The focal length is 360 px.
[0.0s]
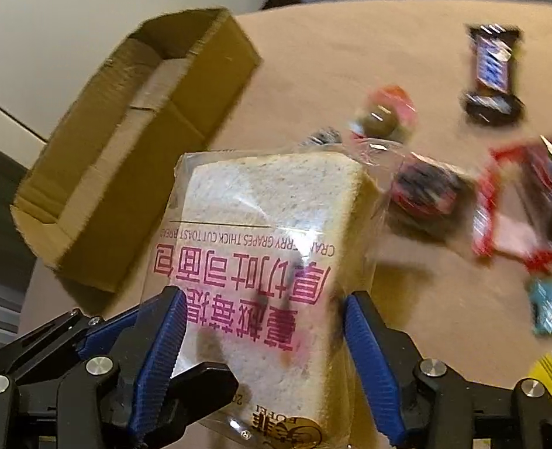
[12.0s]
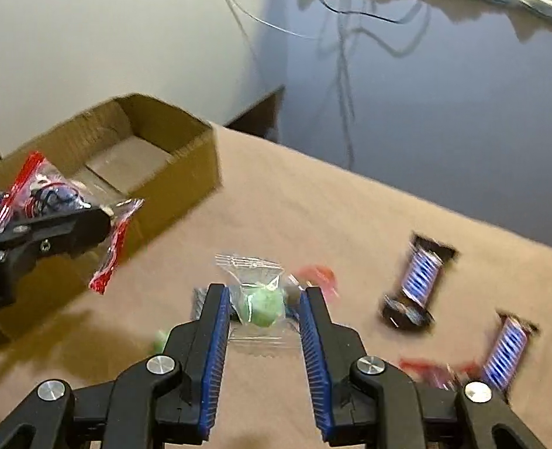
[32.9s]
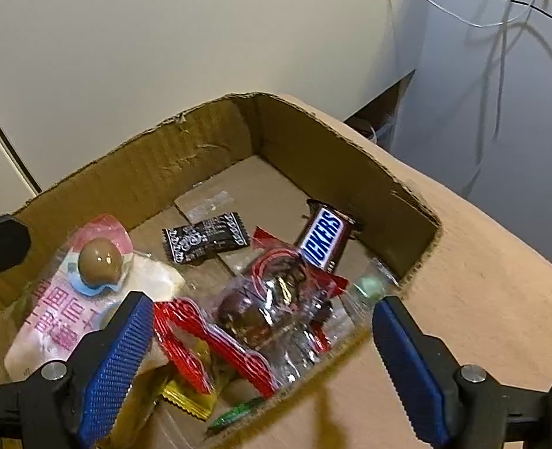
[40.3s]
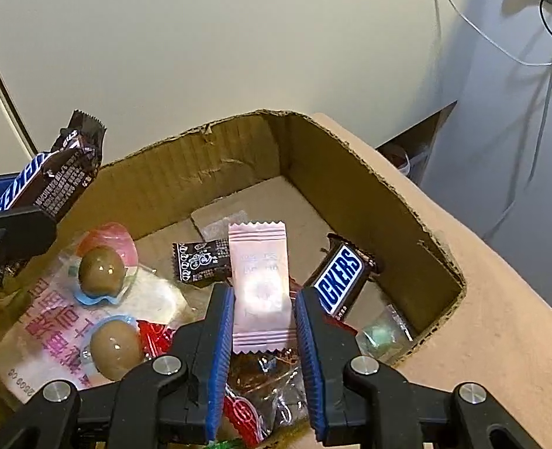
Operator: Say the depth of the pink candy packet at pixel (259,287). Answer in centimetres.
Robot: ~12.7 centimetres
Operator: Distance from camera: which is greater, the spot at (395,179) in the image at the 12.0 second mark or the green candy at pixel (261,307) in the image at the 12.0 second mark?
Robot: The spot at (395,179) in the image at the 12.0 second mark
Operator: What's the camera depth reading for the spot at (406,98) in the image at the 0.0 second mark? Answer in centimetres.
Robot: ~21.6 centimetres
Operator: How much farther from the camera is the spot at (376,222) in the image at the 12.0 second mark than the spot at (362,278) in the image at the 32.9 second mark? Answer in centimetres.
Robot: 11.3 centimetres
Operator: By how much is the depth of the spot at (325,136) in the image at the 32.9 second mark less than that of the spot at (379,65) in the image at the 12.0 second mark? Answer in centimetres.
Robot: 43.2 centimetres
